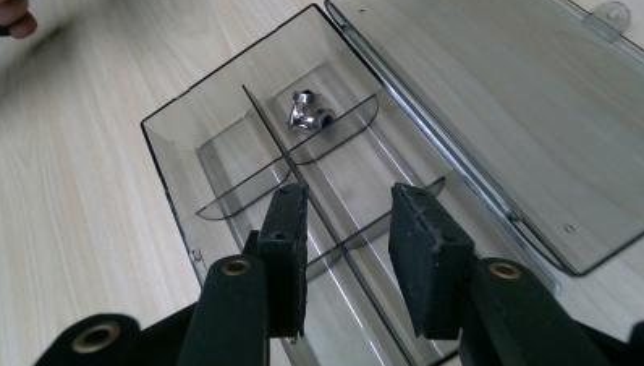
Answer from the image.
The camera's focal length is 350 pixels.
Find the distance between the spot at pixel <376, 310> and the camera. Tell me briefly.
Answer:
The depth of the spot at pixel <376, 310> is 177 mm.
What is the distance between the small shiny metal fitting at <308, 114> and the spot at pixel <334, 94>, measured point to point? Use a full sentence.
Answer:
In the real scene, the small shiny metal fitting at <308, 114> and the spot at pixel <334, 94> are separated by 23 mm, point to point.
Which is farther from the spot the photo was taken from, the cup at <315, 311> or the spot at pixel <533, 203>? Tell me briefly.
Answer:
I can't find the cup in this picture.
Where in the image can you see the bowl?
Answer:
The camera can't see the bowl from here.
